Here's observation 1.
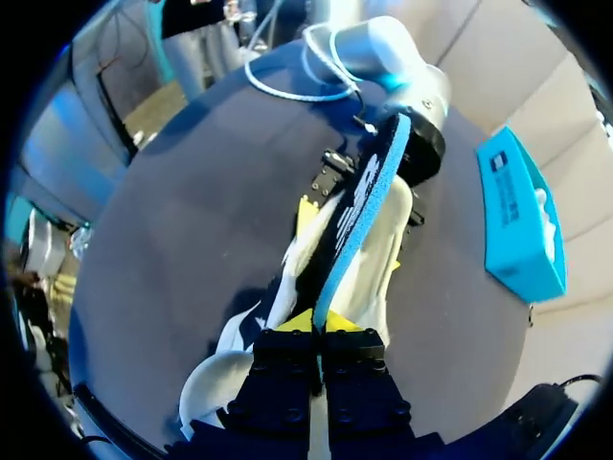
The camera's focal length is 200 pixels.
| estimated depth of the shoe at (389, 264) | 15 cm |
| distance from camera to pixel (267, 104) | 29 cm |
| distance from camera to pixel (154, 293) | 17 cm |
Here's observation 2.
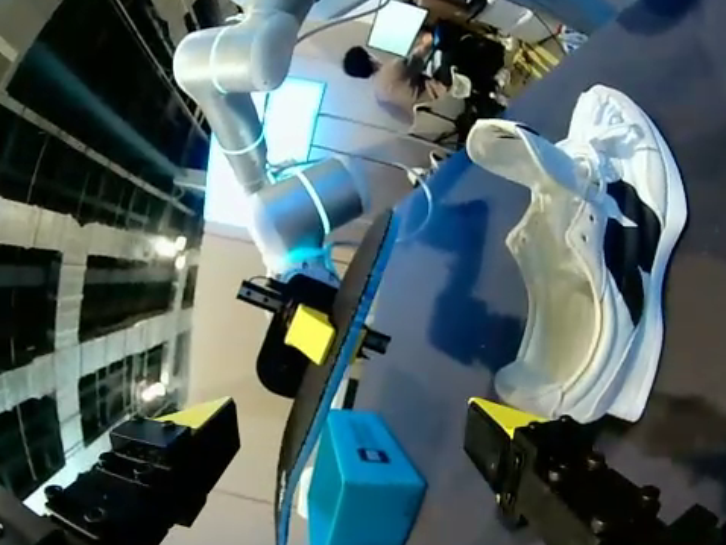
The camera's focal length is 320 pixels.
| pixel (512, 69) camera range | 180 cm |
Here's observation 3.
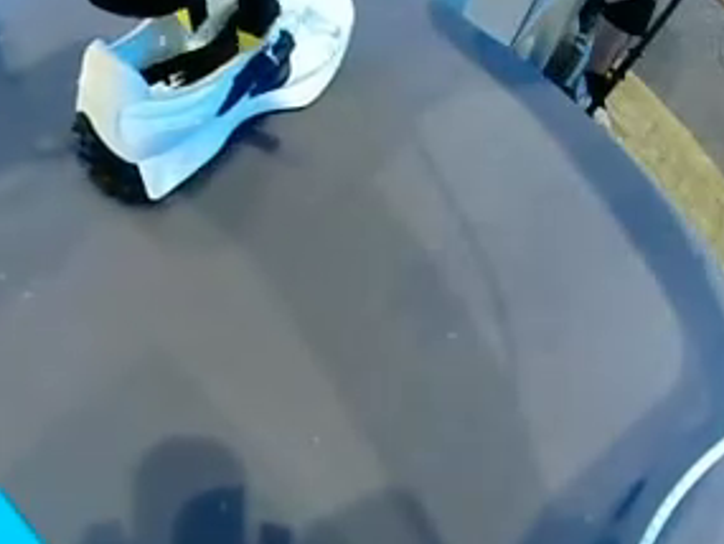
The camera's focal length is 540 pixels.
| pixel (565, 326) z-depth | 42 cm |
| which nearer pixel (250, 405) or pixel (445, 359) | pixel (250, 405) |
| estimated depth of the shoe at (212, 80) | 35 cm |
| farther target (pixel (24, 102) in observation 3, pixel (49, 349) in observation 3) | pixel (24, 102) in observation 3 |
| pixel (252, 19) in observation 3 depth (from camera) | 33 cm |
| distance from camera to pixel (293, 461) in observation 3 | 32 cm |
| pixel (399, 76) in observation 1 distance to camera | 20 cm |
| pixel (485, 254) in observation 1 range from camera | 30 cm |
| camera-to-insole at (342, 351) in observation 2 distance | 14 cm |
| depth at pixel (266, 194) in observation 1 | 24 cm |
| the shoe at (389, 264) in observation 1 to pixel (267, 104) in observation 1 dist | 32 cm |
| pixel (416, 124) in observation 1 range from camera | 14 cm |
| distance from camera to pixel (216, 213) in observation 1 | 22 cm |
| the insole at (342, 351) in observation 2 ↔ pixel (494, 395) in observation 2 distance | 30 cm |
